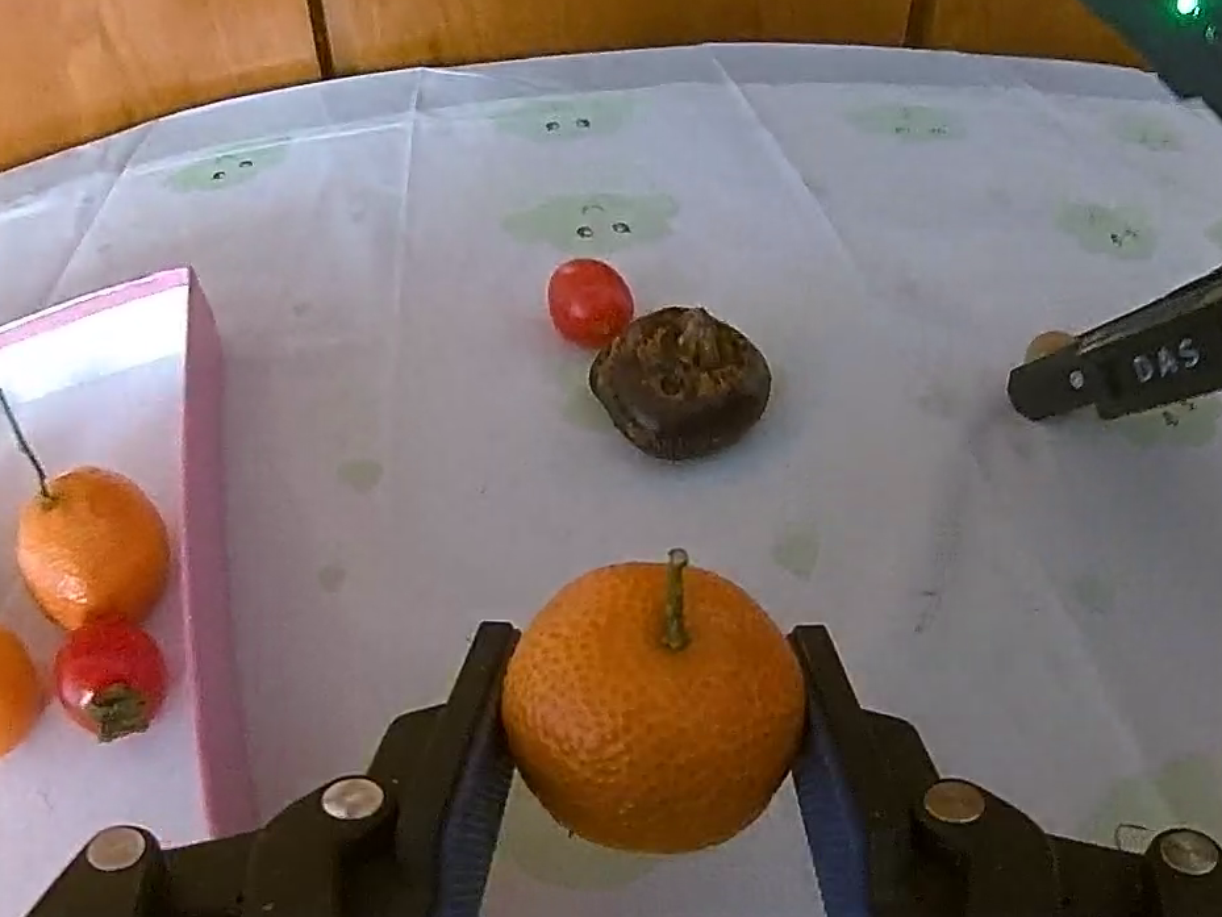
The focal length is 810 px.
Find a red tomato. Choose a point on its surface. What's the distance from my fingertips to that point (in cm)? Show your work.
Where the fingertips would meet: at (646, 641), depth ≈ 13.1 cm
Red tomato: at (586, 295), depth ≈ 24.5 cm
Forward = object depth - fingertip depth = 24.5 - 13.1 = 11.4 cm
Right of the fingertips ≈ -1.9 cm
Down from the fingertips ≈ -7.6 cm
Straight-line distance = √(forward² + right² + down²) = √(11.4² + (-1.9)² + (-7.6)²) = 13.8 cm
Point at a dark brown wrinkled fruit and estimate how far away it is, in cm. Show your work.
Pixel: (680, 384)
Edges: (629, 325), (736, 441)
Apparent size = √((736 - 629)² + (441 - 325)²) = 158 px
True size ≈ 4.4 cm
Depth = focal length · true size / apparent size = 810 · 4.4 / 158 = 22.6 cm
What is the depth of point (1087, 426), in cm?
23.8
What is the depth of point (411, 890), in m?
0.06
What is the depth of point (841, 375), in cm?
25.0
